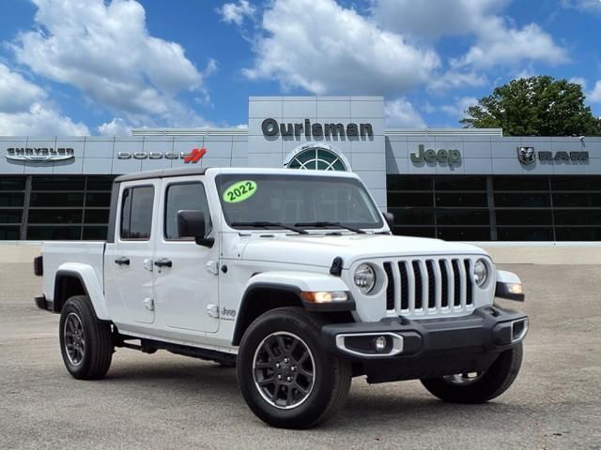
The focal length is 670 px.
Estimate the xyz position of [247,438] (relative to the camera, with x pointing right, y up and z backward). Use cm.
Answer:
(-36, -145, -455)

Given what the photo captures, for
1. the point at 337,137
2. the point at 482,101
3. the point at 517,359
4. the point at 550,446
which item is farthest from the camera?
the point at 482,101

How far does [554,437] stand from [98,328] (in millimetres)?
4507

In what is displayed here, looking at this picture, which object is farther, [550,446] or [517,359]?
[517,359]

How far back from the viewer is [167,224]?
618 centimetres

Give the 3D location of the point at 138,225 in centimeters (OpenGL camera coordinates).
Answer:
(-159, 0, -659)

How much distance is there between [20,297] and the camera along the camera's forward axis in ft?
59.9

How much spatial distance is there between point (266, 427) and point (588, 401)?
288cm

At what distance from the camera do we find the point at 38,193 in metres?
38.1

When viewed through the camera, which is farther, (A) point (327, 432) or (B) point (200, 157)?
(B) point (200, 157)

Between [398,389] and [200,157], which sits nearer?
[398,389]

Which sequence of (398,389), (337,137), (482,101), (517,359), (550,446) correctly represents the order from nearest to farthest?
(550,446)
(517,359)
(398,389)
(337,137)
(482,101)

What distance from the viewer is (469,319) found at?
489 cm

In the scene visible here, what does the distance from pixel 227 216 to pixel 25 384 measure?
3036mm

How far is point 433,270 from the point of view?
4.88 m

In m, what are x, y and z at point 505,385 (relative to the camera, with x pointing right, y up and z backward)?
(1.68, -1.32, -5.50)

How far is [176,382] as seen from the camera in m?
7.11

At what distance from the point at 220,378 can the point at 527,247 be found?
20382 mm

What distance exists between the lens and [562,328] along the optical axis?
41.0ft

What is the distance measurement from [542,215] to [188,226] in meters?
35.1

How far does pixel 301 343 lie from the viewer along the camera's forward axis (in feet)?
15.3

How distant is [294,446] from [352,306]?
0.98m

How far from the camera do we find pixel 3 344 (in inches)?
411
